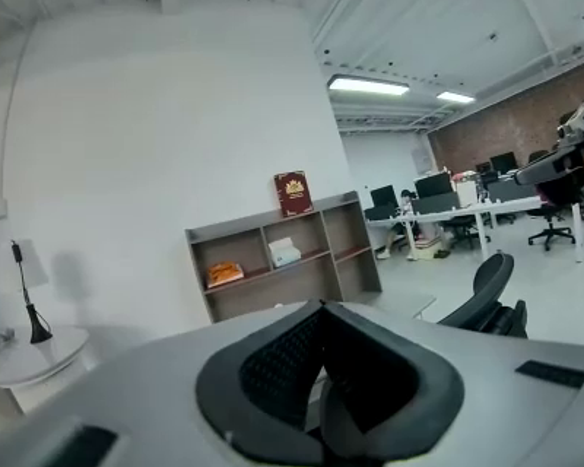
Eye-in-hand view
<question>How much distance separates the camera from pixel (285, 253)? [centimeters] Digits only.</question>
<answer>109</answer>
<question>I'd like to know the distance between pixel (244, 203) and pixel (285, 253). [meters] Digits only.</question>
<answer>0.33</answer>
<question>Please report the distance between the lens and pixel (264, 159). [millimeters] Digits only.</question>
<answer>1151</answer>
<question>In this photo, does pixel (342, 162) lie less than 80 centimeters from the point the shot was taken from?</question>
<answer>no</answer>
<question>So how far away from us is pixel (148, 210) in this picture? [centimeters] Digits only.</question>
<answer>97</answer>
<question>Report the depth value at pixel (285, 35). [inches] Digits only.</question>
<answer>47</answer>
